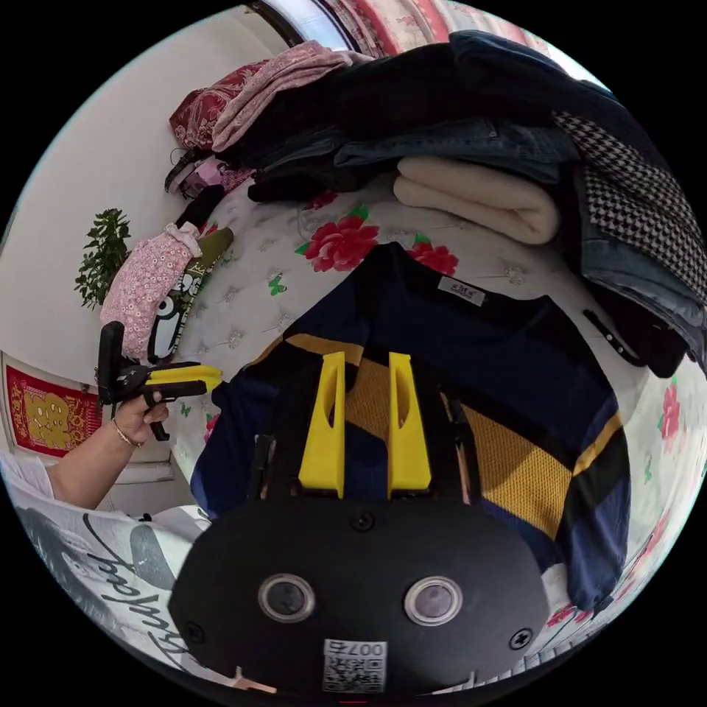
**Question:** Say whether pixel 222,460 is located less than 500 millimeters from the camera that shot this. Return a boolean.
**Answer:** true

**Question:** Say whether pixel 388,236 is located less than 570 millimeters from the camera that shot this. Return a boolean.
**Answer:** true

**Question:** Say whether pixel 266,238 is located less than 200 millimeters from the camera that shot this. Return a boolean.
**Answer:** false

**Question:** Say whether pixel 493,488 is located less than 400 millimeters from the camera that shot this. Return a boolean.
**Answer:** true

